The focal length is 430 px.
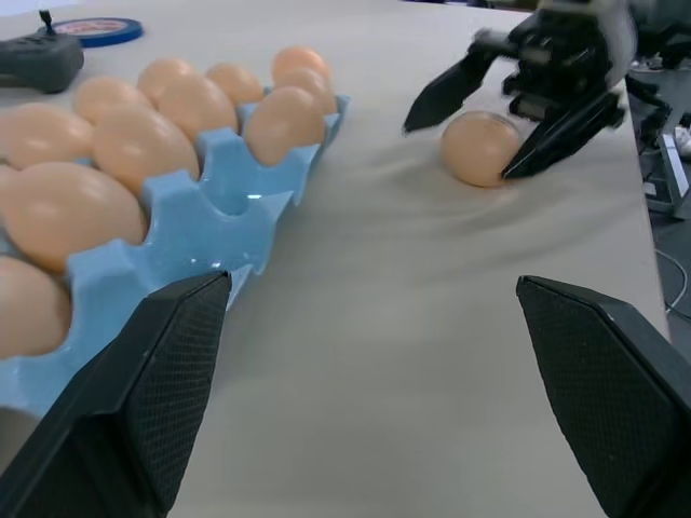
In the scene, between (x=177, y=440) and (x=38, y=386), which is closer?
(x=177, y=440)

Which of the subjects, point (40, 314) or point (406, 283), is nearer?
point (40, 314)

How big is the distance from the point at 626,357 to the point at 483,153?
7.34 inches

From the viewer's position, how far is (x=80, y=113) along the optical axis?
8.86 inches

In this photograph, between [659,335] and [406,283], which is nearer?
[659,335]

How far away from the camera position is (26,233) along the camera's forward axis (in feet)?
0.48

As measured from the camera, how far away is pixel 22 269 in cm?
13.0

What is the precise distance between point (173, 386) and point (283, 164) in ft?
0.53

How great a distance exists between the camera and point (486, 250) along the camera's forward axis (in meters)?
0.21

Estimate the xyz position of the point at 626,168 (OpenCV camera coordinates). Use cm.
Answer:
(19.1, -6.3, 28.3)

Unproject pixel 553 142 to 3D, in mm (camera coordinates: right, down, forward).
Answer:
(116, -66, 234)

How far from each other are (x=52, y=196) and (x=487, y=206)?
21.0 cm

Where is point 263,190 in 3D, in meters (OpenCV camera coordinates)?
(-0.041, -0.036, 0.217)

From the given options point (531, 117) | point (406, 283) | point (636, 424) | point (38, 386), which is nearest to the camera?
point (636, 424)

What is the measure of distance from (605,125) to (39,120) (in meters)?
0.30

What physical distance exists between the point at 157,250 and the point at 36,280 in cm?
4.3

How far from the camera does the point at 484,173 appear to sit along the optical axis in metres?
0.24

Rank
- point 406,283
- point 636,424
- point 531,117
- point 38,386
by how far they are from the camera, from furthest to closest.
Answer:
point 531,117 → point 406,283 → point 38,386 → point 636,424

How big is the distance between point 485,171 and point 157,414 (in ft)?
0.71

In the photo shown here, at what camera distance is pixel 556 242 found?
0.22 m

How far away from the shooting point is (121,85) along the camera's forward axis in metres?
0.23

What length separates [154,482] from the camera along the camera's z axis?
2.47 inches

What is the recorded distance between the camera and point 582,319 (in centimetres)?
7.6
